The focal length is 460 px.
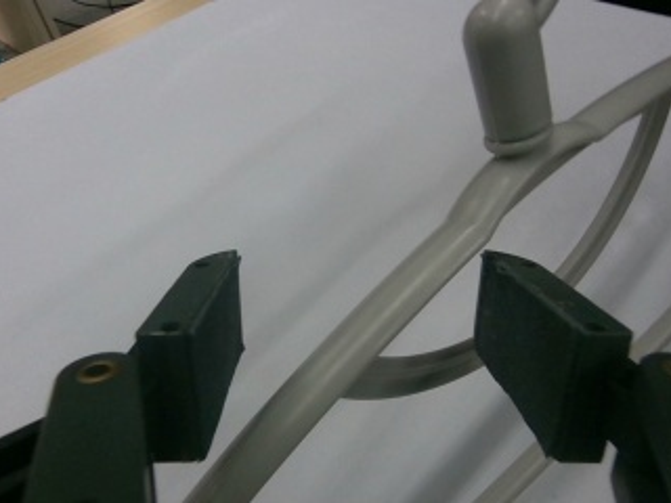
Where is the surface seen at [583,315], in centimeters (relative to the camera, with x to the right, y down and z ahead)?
(4.1, 1.1, 7.6)

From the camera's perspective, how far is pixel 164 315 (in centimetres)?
7.5

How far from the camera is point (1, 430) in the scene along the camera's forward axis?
0.17m

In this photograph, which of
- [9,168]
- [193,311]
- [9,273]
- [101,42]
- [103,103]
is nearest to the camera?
[193,311]

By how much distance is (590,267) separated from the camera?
0.22m

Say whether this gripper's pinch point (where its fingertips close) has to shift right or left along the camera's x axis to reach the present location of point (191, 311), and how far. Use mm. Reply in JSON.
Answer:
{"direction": "left", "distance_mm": 30}

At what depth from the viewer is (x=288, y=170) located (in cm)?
26.4

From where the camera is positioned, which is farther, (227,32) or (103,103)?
(227,32)

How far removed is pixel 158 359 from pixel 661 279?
0.24 m

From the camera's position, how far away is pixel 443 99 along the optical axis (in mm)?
308

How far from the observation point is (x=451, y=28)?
36.8 cm

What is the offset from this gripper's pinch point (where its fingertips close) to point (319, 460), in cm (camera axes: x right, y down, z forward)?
(-1.2, 7.0, 5.4)

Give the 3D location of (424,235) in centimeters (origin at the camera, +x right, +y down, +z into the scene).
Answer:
(4.6, -0.8, 23.6)

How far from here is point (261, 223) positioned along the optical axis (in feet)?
0.79

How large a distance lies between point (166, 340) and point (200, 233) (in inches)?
6.79

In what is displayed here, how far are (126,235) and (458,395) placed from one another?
178 millimetres

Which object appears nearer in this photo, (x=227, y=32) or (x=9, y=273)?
(x=9, y=273)

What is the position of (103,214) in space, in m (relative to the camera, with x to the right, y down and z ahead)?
(-0.126, -0.020, 0.242)

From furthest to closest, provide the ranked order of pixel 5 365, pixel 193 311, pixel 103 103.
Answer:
1. pixel 103 103
2. pixel 5 365
3. pixel 193 311

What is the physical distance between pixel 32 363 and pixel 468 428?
182mm

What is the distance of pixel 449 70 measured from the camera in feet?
1.08

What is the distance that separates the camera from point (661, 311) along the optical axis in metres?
0.21

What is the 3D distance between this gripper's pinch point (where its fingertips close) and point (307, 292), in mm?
102

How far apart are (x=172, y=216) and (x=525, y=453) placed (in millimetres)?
197

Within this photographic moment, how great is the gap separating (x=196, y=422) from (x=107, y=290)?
0.536ft

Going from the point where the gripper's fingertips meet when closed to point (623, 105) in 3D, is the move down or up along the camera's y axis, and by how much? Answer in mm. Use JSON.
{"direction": "up", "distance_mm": 37}

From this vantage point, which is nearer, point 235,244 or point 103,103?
point 235,244
